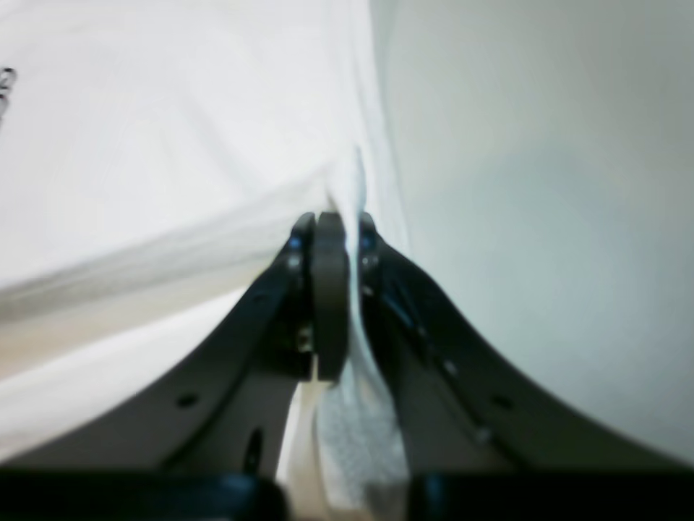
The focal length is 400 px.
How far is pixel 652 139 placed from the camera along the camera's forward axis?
0.180 m

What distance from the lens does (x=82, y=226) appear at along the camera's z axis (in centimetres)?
20.9

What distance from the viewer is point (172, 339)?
17.3 centimetres

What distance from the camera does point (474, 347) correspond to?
70 mm

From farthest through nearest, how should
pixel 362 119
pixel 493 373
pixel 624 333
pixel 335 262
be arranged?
pixel 362 119 → pixel 624 333 → pixel 335 262 → pixel 493 373

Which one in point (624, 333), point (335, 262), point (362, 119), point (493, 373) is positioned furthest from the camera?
point (362, 119)

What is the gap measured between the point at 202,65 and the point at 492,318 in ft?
0.737

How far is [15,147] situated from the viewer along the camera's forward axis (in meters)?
0.239

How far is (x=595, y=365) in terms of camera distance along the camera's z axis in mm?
153

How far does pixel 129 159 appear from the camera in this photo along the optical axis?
0.225 metres

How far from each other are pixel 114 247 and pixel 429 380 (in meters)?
0.183

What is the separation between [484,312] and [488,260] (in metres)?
0.024

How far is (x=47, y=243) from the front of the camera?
0.680 feet

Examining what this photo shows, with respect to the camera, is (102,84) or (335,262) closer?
(335,262)

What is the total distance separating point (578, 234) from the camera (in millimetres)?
171

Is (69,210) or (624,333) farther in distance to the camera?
(69,210)

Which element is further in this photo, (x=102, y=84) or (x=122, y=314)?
(x=102, y=84)

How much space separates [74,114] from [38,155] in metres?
0.032

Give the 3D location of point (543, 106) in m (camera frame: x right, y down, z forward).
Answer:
(0.101, -0.079, 0.198)

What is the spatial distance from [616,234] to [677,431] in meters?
0.081

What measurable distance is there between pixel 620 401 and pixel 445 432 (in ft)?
0.411

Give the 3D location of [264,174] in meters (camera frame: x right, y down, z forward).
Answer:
(-0.042, -0.045, 0.209)

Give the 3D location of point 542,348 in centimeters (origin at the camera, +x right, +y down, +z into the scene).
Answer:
(8.0, 3.6, 15.8)
